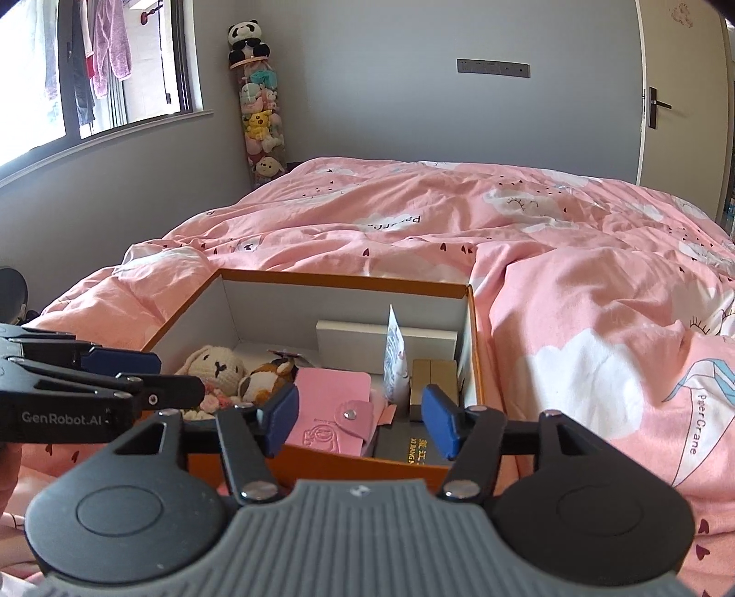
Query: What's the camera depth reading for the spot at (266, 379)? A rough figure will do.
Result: 12 in
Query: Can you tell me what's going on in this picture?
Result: A black gripper with blue fingertips is in front of an open box of small items, including plush toys and a pink snap-closed item, on a bed with pink patterned bedding.
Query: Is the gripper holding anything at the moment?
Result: No, it looks empty.
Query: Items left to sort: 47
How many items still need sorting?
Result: 47 items
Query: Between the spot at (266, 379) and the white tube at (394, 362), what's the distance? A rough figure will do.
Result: 5 in
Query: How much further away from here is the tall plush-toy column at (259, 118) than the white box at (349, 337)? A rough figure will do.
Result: 61 in
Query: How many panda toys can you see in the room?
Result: There is one panda toy.
